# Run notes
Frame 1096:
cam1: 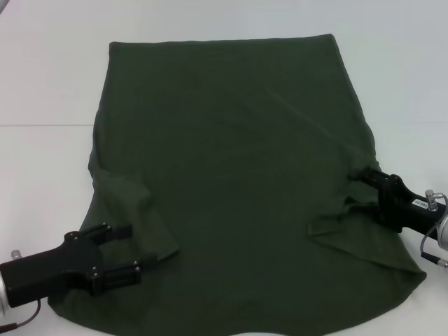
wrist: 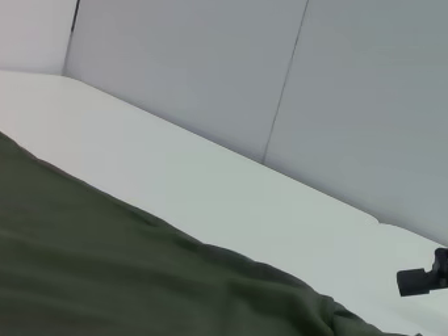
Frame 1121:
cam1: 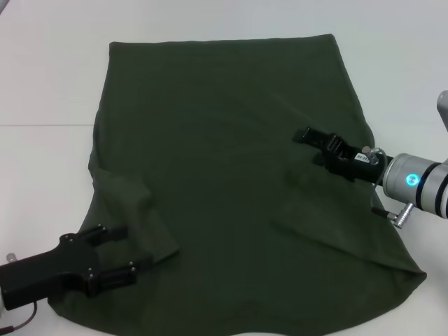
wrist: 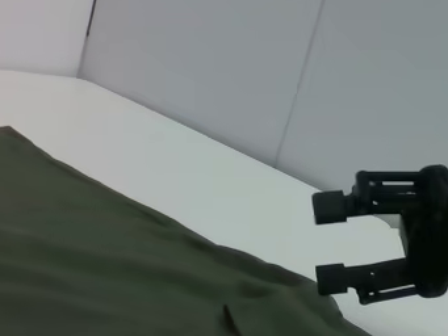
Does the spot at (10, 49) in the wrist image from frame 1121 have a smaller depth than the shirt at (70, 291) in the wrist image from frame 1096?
Nope

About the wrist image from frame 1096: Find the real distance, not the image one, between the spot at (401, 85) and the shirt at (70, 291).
0.510 metres

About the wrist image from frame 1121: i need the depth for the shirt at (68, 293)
0.525 metres

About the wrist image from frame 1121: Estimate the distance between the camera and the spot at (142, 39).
1.139 metres

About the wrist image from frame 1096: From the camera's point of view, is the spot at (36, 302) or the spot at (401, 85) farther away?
The spot at (401, 85)

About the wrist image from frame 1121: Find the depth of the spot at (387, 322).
0.628 metres

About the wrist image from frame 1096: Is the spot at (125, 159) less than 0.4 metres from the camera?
Nope

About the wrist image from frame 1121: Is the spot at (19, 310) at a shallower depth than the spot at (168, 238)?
Yep

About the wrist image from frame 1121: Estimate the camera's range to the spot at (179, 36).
1.102 metres

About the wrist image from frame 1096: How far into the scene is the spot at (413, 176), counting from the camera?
0.902 metres

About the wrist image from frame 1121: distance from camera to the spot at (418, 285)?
0.479 metres

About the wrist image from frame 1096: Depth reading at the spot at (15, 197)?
0.663 metres

